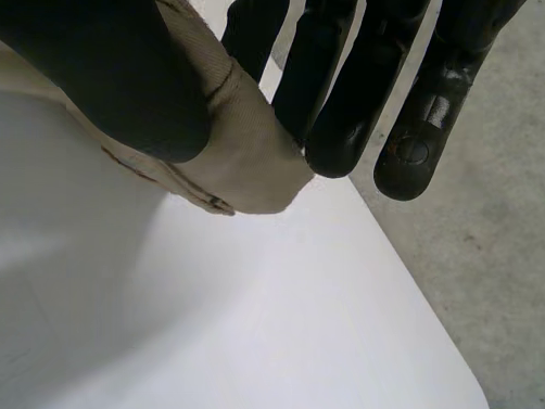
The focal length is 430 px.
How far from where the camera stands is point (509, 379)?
583 mm

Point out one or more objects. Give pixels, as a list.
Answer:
- shorts (254, 164)

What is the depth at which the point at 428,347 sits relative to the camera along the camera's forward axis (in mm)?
532

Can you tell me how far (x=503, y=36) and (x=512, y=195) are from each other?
211 millimetres

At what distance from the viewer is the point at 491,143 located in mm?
570

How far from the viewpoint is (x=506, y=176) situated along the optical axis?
564 mm

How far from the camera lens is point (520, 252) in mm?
564

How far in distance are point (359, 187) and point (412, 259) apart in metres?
0.131

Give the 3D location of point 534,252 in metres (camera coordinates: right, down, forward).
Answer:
(0.340, 0.062, 0.555)

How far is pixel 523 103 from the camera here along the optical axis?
0.547 m

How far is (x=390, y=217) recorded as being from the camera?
64.7cm

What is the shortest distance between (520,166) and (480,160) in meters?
0.049

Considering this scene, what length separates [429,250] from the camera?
2.044 feet

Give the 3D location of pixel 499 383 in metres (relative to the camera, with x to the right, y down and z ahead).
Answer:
(0.310, 0.244, 0.589)

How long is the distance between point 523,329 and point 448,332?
0.095m
